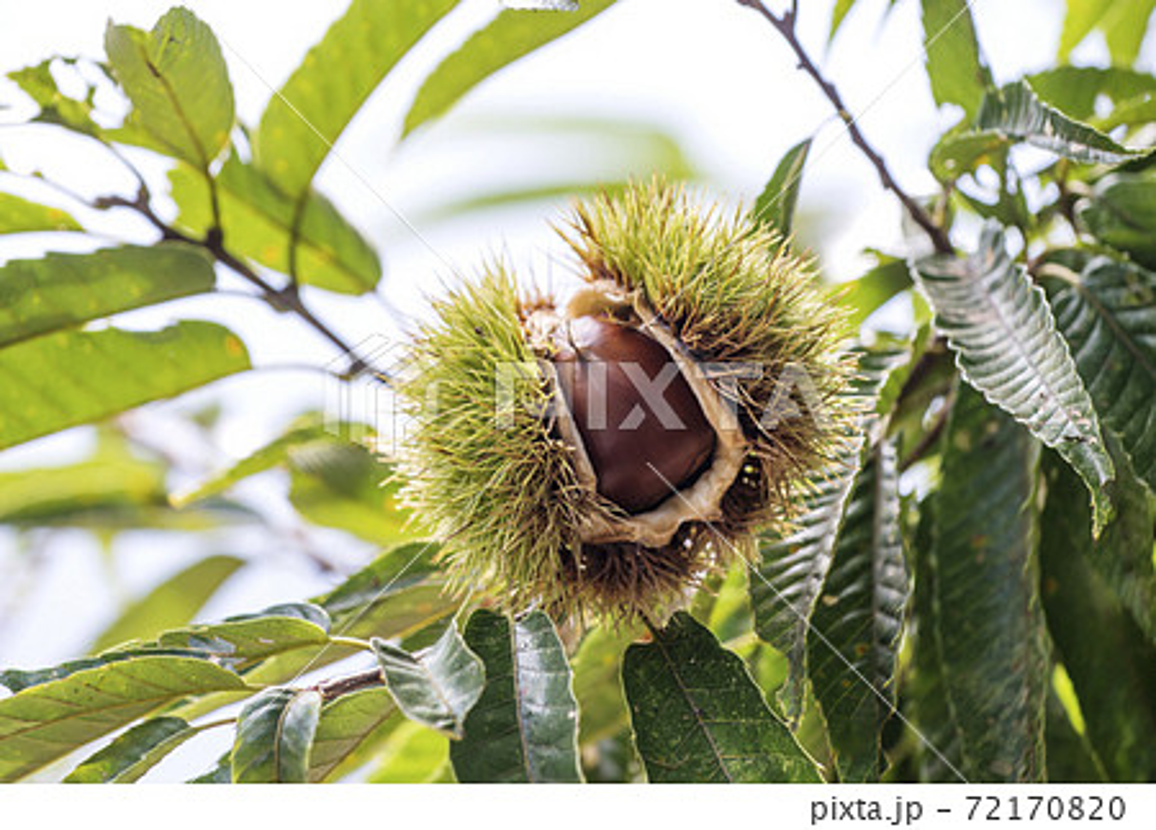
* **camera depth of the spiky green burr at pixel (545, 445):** 0.234 meters
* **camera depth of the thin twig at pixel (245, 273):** 0.302 meters
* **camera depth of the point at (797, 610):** 0.244 meters
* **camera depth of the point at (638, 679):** 0.232 meters
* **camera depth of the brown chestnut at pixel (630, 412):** 0.237 meters
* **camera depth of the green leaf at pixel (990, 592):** 0.258 meters
